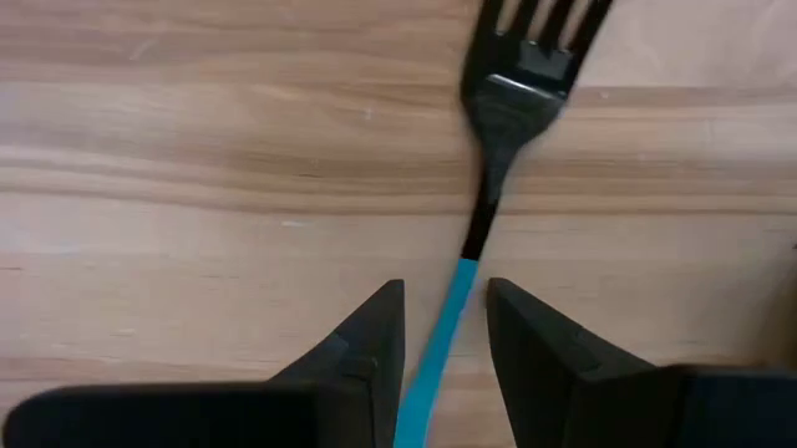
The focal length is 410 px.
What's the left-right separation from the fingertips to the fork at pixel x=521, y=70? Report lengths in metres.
right 0.017m
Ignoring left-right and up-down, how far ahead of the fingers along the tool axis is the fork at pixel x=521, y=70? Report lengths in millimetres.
6mm
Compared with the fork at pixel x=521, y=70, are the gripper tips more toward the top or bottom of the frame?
bottom
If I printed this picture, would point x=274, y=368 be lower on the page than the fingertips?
yes
